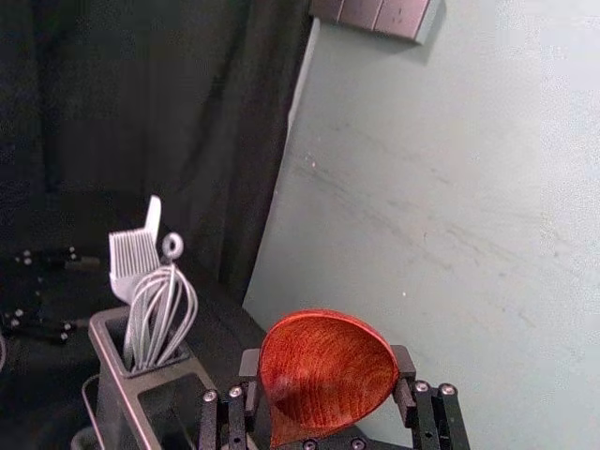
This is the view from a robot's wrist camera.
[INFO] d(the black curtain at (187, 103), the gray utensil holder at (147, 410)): 668 mm.
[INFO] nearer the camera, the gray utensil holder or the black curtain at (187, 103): The gray utensil holder.
